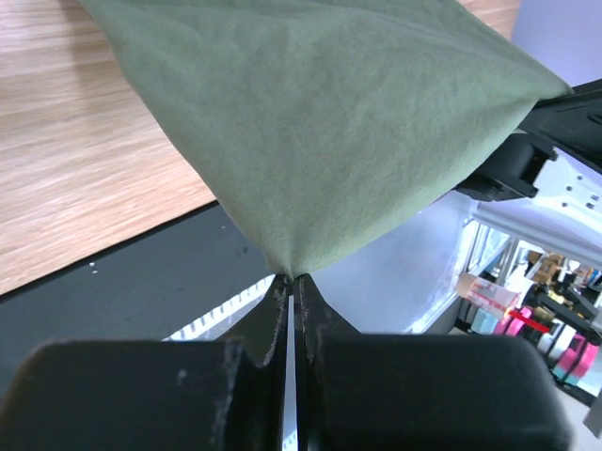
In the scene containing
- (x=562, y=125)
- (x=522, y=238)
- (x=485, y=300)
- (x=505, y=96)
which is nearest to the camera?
(x=505, y=96)

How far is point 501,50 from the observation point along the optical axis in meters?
0.21

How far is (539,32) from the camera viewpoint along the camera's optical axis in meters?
0.61

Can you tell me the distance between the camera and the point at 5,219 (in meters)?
0.21

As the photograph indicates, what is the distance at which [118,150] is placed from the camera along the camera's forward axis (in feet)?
0.78

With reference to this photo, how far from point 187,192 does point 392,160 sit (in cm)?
17.6

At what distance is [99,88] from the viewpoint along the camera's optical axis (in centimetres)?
21.7

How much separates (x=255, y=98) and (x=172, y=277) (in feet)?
0.61

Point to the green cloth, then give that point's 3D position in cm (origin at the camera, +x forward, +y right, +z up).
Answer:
[329,122], at (17.4, 1.3, 5.0)

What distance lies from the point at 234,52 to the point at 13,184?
0.477 ft

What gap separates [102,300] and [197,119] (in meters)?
0.17

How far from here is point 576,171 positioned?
40.4 centimetres

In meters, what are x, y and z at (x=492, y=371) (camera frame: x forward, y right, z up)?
(0.032, 0.017, -0.013)

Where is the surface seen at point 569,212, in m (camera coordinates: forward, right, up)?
(0.409, 0.300, 0.017)

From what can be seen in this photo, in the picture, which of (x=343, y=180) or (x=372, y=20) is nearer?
(x=343, y=180)

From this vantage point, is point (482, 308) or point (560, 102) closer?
point (560, 102)

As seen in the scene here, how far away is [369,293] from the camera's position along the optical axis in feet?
1.95

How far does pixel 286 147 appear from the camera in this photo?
0.546ft
